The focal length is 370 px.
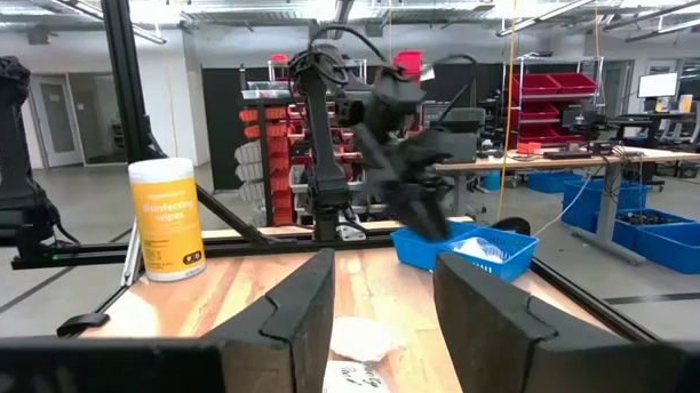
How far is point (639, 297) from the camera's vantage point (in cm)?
212.3

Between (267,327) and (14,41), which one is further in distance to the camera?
(14,41)

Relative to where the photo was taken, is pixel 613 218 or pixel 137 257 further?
pixel 613 218

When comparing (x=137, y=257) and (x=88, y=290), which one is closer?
(x=137, y=257)

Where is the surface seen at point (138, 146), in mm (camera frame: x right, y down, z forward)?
(-402, -95, 698)

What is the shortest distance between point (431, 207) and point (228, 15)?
5.513 metres

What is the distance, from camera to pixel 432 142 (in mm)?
479

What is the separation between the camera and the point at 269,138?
270.7 cm

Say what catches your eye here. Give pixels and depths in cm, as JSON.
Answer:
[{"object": "yellow-and-white wipes canister", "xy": [167, 216], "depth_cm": 63.6}]

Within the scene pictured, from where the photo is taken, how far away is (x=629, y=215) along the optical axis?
2.911 metres

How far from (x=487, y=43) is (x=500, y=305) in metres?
5.954

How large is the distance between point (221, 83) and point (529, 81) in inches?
147.87

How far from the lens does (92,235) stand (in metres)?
3.130

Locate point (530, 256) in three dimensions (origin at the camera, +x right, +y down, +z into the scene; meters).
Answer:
(0.311, 0.104, 0.639)

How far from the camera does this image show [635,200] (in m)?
3.012

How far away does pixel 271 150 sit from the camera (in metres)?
2.728

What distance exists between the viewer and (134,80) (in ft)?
2.267

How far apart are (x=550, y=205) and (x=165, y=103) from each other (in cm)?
510.1
